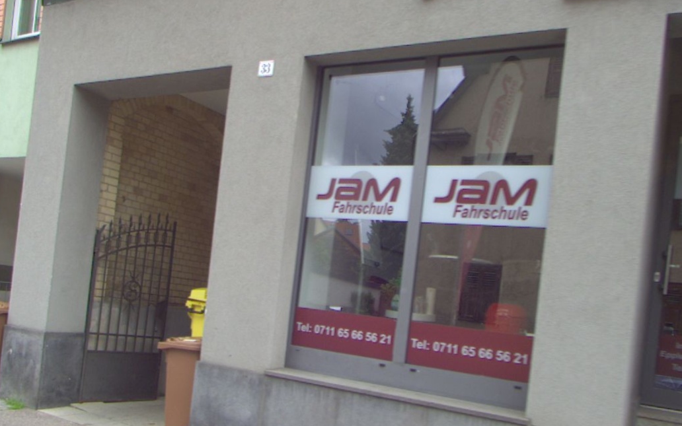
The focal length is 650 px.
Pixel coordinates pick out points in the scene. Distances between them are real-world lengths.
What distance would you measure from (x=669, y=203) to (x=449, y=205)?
1719 millimetres

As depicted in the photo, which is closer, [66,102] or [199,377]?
[199,377]

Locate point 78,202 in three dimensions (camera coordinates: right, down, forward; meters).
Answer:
(-2.67, -0.10, 6.55)

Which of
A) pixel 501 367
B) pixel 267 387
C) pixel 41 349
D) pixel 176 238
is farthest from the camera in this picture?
pixel 176 238

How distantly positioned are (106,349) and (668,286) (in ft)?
17.9

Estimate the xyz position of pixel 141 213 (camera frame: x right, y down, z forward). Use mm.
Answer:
(-2371, 2, 7645)

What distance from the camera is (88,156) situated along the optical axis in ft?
21.9

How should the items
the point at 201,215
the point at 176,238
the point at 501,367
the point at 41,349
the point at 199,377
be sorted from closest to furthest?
the point at 501,367 → the point at 199,377 → the point at 41,349 → the point at 176,238 → the point at 201,215

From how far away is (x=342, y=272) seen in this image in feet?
21.5

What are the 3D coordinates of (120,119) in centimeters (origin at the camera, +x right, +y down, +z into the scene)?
(-240, -97, 716)

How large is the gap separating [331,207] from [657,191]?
2.29 meters

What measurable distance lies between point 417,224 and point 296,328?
1.27 metres

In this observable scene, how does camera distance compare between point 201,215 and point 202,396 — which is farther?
point 201,215

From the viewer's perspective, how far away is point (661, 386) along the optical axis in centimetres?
489

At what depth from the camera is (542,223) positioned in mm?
4424

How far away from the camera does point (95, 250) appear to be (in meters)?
6.78

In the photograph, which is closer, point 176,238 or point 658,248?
point 658,248

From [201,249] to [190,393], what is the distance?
3.35m

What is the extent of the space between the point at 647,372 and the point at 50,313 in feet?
17.6

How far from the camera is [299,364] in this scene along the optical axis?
16.6 feet

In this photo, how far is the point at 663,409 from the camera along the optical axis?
483 cm

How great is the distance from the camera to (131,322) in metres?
7.20

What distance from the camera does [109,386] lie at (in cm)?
683
